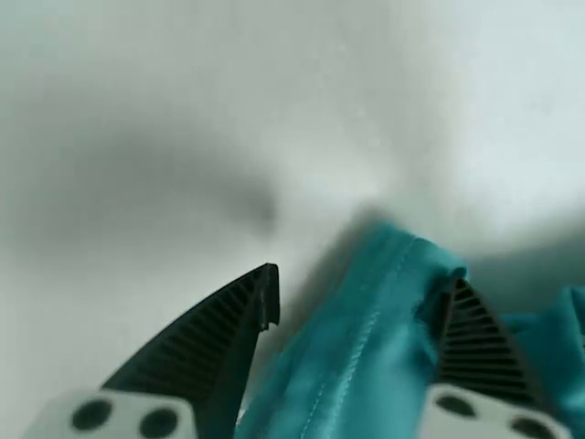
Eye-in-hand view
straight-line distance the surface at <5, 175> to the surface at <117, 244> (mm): 38
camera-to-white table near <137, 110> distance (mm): 121
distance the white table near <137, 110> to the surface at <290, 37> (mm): 49
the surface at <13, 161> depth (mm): 124
